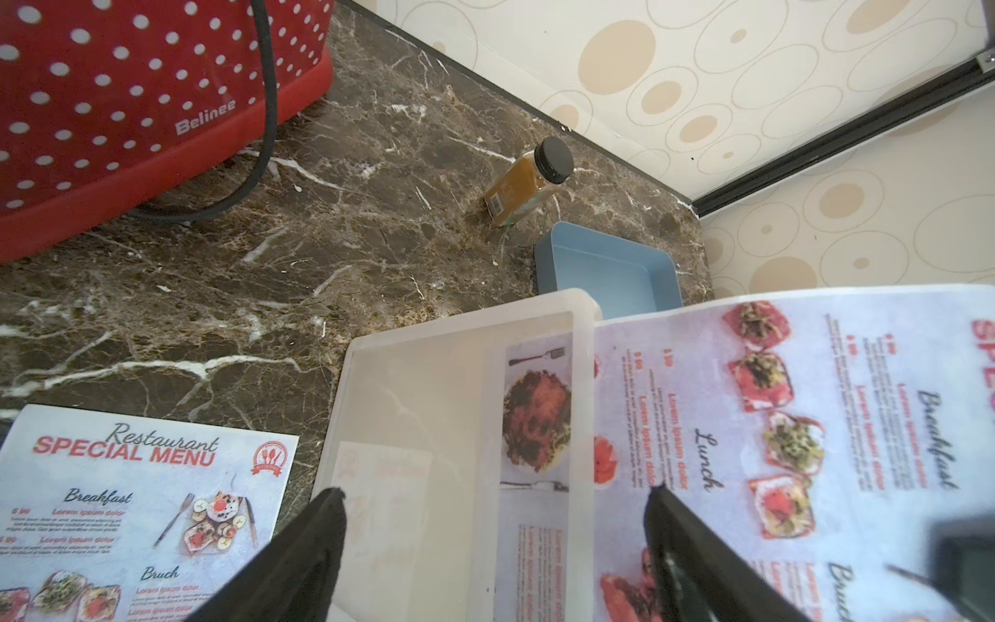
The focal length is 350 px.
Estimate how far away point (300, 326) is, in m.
0.280
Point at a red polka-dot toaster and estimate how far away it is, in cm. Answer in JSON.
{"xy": [132, 81], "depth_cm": 17.5}
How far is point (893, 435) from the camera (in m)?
0.104
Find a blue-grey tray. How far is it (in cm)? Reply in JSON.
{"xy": [627, 275], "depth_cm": 54.5}
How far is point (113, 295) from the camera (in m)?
0.223
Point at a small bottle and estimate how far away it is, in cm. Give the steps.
Position in the image: (534, 178)
Endpoints: (490, 213), (568, 149)
Apparent span = sqrt((568 - 490)^2 + (213 - 149)^2) = 101 px
Actual span: about 10.8 cm
Depth = focal length * actual span / apparent span = 350 * 10.8 / 101 = 37.4 cm
